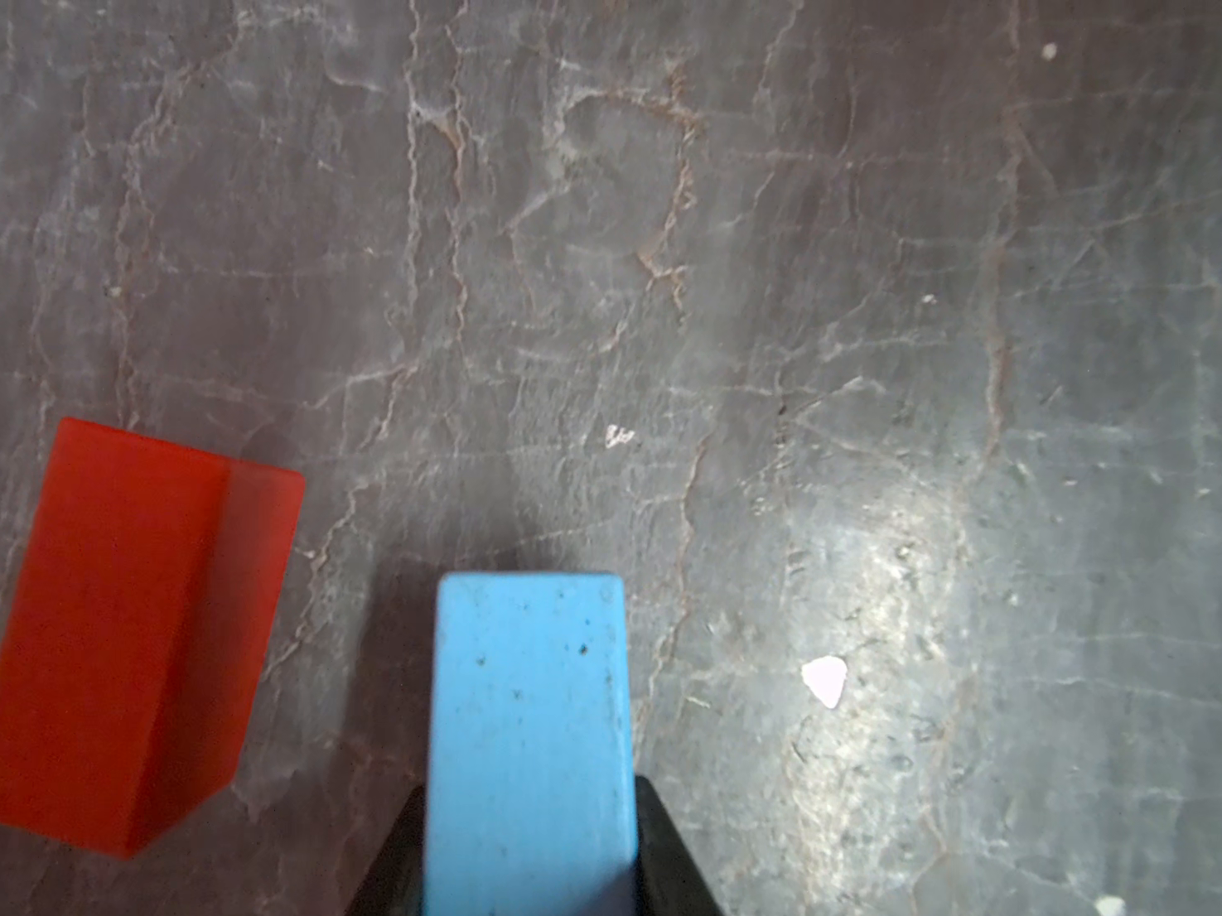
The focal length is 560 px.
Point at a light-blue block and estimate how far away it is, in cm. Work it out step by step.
Location: (532, 843)
Opposite edges: (427, 783), (632, 783)
Size in pixels = 632 - 427 = 205 px
Real size: about 2.8 cm
Distance from the camera = focal length * real size / size in pixels = 560 * 2.8 / 205 = 7.6 cm
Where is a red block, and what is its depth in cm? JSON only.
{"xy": [118, 709], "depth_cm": 8.5}
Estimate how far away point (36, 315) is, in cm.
12.1
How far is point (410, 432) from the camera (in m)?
0.115
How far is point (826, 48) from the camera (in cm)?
11.5
